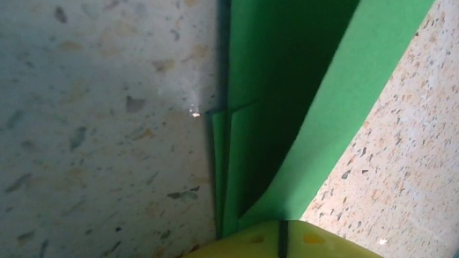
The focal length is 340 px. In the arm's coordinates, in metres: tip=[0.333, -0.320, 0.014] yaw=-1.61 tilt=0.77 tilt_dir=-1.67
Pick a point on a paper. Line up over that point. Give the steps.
Paper: at (296, 34)
Spot straight below the gripper: (275, 232)
Offset right in the picture: about -0.001 m
Offset up in the picture: about 0.058 m
Picture right, in the arm's axes = (cos(yaw), sin(yaw)) = (cos(-1.61), sin(-1.61)) = (-0.039, -0.999)
Picture up, in the arm's axes = (-sin(yaw), cos(yaw)) = (0.999, -0.039)
Move = offset right * picture right + offset up * picture up = -0.001 * (-0.039, -0.999) + 0.058 * (0.999, -0.039) = (0.058, -0.001) m
Goal = tip + move = (0.333, -0.320) + (0.058, -0.001) = (0.391, -0.321) m
Length of the move = sqrt(0.058^2 + (-0.001)^2) = 0.058 m
Lined up before moving (within 0.02 m)? 0.058 >= 0.02, so no
